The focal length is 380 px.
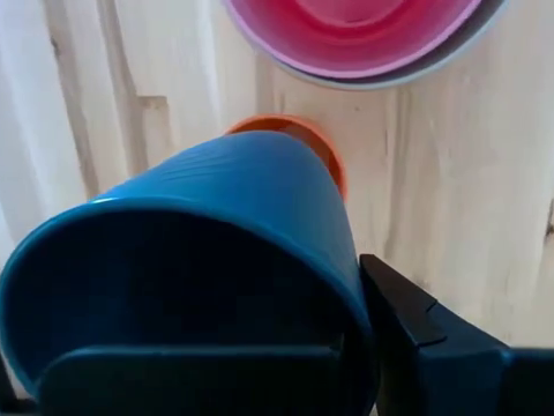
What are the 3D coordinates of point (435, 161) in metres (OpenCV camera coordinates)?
(0.126, -0.037, 0.285)

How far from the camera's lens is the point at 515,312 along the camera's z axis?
0.310m

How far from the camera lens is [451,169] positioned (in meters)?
0.284

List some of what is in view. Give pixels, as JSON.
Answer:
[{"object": "small blue bowl", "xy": [206, 232]}, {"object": "small orange-red bowl", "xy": [316, 138]}]

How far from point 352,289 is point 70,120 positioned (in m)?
0.329

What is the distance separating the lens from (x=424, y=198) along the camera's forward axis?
295 millimetres

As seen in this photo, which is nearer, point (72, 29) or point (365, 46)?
point (365, 46)

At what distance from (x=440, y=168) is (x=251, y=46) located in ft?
0.570

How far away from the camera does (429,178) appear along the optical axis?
0.289 m

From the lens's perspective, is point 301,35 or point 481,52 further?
point 481,52

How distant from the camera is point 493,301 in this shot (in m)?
0.311

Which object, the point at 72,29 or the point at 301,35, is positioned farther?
the point at 72,29

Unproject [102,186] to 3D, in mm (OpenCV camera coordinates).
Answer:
(-152, -19, 343)

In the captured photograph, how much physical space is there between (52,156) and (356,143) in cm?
26.1

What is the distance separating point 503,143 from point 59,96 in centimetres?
35.9

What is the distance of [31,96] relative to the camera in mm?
329

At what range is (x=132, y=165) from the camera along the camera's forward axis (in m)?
0.332

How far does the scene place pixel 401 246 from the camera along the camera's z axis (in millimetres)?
311
